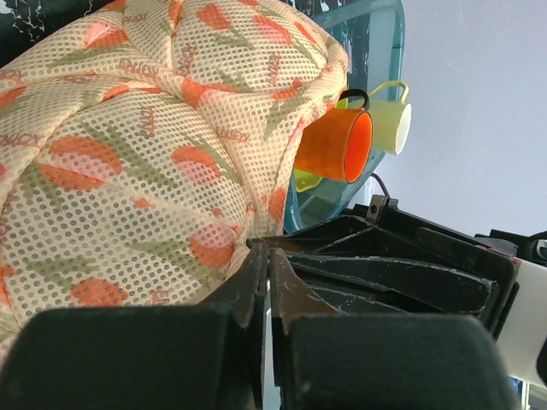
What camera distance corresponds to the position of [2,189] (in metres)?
0.134

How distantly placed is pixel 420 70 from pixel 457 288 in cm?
62.2

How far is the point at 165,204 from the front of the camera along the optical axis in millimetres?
159

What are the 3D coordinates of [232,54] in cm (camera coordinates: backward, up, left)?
(-19.2, 8.9, 2.5)

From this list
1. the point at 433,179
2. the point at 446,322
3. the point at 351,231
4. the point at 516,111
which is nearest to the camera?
the point at 446,322

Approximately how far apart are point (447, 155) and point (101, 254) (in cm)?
73.5

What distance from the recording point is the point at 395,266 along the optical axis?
0.541 feet

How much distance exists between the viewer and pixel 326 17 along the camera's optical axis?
317 mm

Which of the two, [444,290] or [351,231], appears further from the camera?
[351,231]

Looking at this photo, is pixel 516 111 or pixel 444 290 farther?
pixel 516 111

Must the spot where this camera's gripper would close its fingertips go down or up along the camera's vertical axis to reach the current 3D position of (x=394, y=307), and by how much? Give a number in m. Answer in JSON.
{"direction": "down", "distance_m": 0.031}

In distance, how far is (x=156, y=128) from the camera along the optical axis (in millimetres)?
163

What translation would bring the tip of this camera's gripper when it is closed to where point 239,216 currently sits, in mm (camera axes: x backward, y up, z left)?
(-31, 15, 17)

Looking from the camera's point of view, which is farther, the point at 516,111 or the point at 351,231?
the point at 516,111

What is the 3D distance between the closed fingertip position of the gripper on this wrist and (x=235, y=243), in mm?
33

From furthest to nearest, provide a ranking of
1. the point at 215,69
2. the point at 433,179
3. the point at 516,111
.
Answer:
the point at 433,179 > the point at 516,111 > the point at 215,69

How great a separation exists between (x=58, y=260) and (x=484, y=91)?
2.350 ft

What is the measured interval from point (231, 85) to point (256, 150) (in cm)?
3.9

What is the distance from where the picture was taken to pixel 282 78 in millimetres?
199

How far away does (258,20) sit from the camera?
0.670 feet

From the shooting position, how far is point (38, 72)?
164 millimetres

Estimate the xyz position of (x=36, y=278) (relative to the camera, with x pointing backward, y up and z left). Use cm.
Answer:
(-14.0, -3.0, 10.2)

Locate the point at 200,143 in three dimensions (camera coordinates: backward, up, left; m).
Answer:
(-0.175, 0.034, 0.039)

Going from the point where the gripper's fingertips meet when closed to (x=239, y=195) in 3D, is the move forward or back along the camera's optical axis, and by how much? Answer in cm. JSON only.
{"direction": "forward", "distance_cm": 3.5}

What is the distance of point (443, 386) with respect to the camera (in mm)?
29

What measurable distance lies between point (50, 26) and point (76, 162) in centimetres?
12.3

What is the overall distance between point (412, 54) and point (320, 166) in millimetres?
405
